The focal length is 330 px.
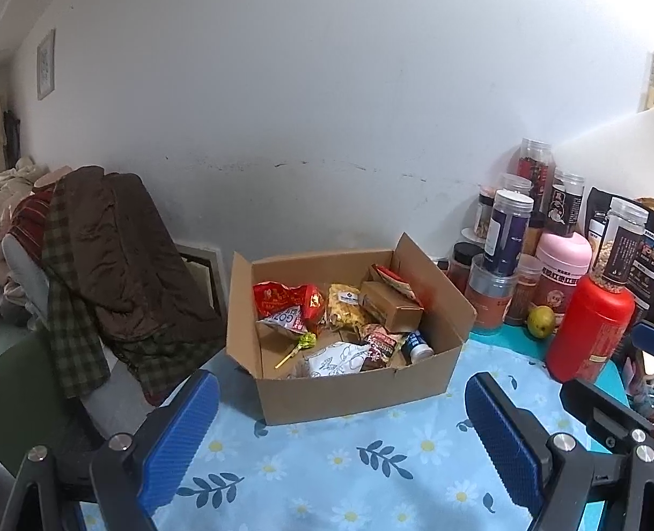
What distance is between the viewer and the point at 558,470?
53 millimetres

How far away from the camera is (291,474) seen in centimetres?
28.5

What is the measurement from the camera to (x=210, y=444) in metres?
0.306

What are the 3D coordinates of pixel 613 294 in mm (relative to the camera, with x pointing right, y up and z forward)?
(373, -33, 308)

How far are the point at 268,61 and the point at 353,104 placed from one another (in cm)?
23.8

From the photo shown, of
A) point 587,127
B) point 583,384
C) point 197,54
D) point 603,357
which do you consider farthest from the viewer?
point 197,54

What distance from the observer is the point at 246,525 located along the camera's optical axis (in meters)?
0.230

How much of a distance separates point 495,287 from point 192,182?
33.34 inches

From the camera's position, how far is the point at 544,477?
0.174 feet

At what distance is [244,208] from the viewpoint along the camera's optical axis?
86.4 centimetres

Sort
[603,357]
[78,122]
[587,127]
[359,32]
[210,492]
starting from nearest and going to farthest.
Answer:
[210,492] → [603,357] → [587,127] → [359,32] → [78,122]

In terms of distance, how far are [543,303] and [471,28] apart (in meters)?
0.522

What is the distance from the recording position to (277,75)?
65.8 centimetres

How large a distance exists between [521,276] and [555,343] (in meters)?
0.127

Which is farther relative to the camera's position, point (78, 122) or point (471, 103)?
point (78, 122)

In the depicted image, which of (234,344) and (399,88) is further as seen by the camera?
(399,88)

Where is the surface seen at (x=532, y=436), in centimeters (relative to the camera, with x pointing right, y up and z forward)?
(5.5, -4.5, 6.7)

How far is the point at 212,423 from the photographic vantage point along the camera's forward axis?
331mm

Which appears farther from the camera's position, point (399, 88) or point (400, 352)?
point (399, 88)

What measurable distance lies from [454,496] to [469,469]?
3.9 centimetres

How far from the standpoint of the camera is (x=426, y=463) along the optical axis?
29.3 cm

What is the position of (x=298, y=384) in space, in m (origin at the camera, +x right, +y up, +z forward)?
(-0.029, -0.117, 0.310)

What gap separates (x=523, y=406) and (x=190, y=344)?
807mm
